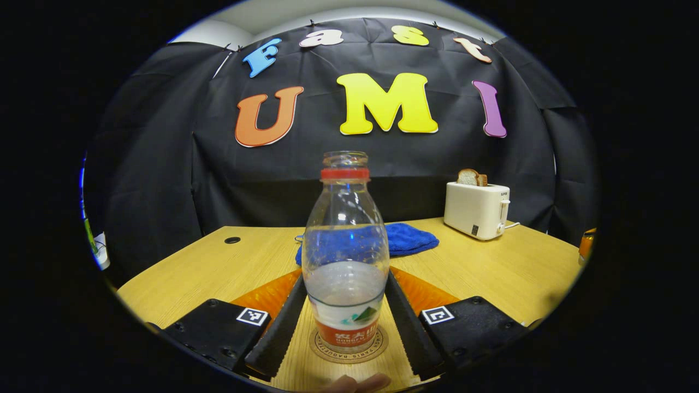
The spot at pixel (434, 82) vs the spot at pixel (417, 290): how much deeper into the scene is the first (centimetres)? 36.3 centimetres
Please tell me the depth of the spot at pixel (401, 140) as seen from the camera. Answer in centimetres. 50.7 centimetres
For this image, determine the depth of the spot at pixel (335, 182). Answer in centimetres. 10.3 centimetres
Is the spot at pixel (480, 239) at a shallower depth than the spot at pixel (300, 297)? No
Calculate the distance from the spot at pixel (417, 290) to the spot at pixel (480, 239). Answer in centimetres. 38.4 centimetres
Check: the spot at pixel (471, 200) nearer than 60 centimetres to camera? Yes
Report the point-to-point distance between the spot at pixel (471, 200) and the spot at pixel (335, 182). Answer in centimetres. 43.3 centimetres
